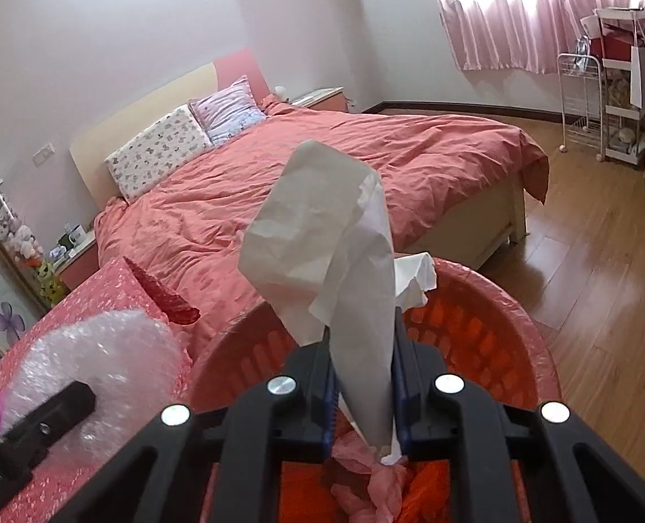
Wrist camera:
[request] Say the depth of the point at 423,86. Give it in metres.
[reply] 2.55 metres
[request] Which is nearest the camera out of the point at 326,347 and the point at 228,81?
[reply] the point at 326,347
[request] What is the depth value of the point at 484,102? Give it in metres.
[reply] 2.18 metres
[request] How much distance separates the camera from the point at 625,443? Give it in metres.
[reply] 0.52 metres
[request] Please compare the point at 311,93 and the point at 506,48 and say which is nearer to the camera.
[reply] the point at 506,48
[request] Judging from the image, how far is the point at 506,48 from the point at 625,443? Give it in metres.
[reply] 2.25 metres
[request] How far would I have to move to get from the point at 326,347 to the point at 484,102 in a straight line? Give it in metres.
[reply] 2.68 metres
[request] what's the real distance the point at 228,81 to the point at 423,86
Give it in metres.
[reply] 1.58 metres
